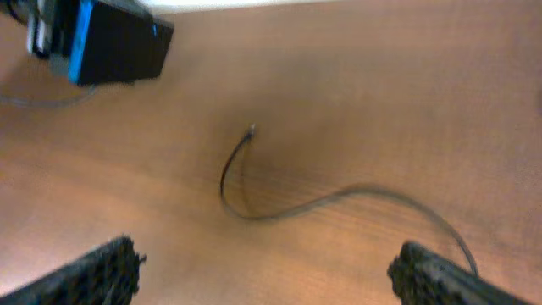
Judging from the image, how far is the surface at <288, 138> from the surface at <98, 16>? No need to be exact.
10 in
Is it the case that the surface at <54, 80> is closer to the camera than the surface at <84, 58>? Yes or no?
No
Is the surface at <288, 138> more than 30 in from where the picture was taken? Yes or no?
No
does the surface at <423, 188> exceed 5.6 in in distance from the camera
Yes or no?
Yes
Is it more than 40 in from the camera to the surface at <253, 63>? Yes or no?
No
